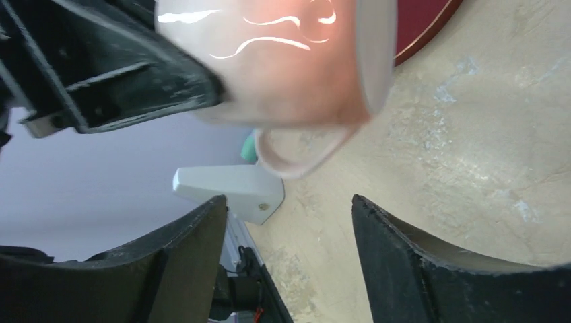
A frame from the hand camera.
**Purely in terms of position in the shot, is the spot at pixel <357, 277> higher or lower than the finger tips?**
In the shot, the spot at pixel <357, 277> appears lower than the finger tips.

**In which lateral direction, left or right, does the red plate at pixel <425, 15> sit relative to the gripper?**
That's right.

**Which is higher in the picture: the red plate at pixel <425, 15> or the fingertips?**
The red plate at pixel <425, 15> is higher in the picture.

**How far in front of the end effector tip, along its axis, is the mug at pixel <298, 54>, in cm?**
1.8 centimetres forward.

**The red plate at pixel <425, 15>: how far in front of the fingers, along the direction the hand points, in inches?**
12.5 inches or so.

